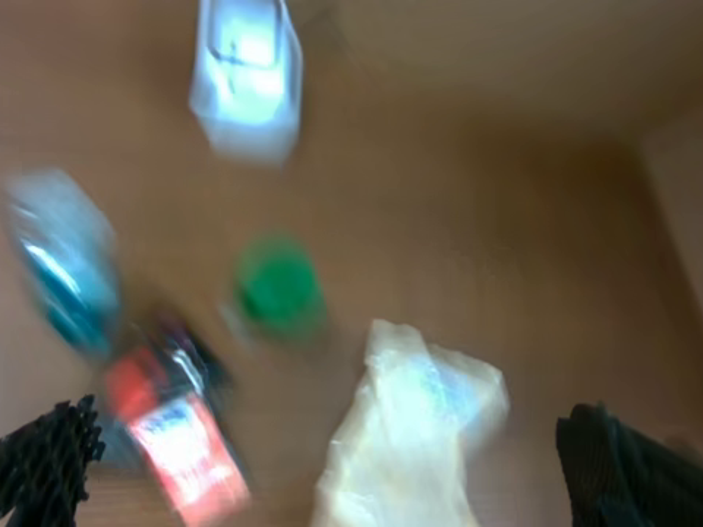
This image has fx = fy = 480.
Q: I want the one farther from the camera, point (252, 69) or point (0, 172).
a. point (252, 69)
b. point (0, 172)
A: a
Q: I want to know how far point (230, 284) is from the camera.
a. 43.0 cm
b. 68.1 cm
A: a
Q: How far from the camera would you say point (192, 98) is?
a. 210.2 cm
b. 440.0 cm
c. 100.4 cm
d. 48.0 cm
A: d
